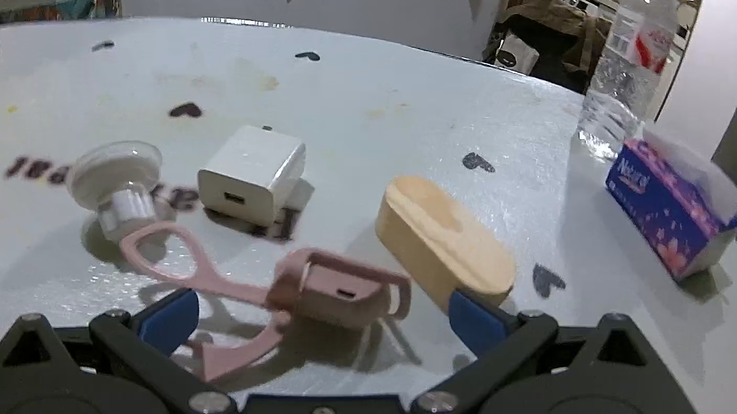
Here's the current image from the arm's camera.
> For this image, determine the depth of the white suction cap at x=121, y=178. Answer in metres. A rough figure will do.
0.17 metres
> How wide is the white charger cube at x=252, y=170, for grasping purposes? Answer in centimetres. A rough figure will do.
5 centimetres
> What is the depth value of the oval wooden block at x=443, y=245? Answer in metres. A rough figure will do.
0.18 metres
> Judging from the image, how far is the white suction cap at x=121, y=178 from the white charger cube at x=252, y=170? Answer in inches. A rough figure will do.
3 inches
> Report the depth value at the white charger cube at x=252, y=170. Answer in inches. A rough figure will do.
8 inches
